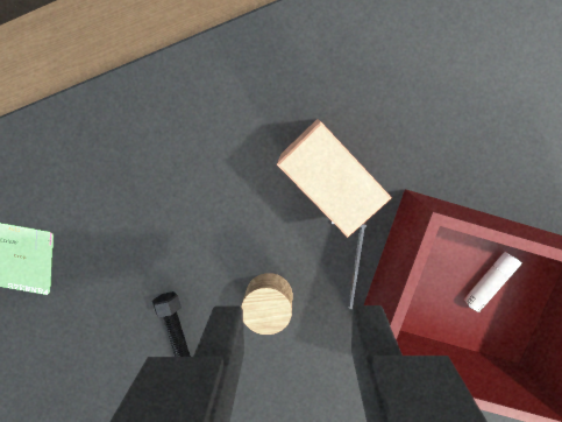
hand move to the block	right 2.2 cm / up 3.8 cm / forward 11.2 cm
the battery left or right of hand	right
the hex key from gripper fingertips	17.8 cm
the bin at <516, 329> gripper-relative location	right 17.8 cm / down 9.6 cm / forward 16.5 cm
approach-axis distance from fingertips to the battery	15.2 cm
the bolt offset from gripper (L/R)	left 9.9 cm
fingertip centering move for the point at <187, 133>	left 8.2 cm / up 6.1 cm
